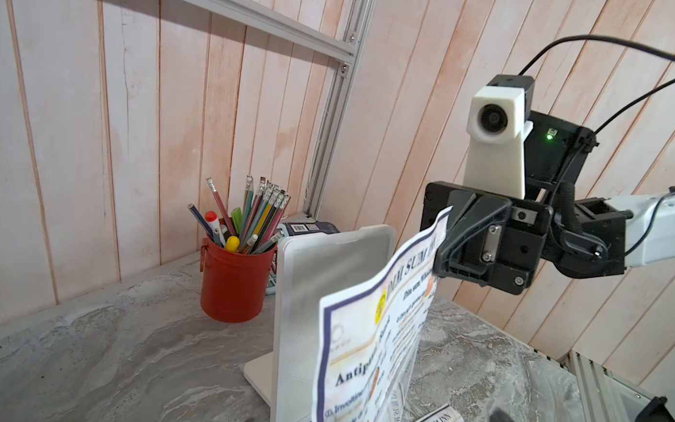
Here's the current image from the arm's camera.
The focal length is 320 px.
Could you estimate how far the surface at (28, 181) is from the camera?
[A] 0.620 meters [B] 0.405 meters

[B]

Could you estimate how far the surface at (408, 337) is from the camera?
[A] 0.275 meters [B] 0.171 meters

[B]

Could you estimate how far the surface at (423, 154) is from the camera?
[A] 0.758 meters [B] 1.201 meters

[A]

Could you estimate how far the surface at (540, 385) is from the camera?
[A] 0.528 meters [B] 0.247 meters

[A]

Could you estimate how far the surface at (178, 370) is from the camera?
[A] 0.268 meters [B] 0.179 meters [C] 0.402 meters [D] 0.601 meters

[C]

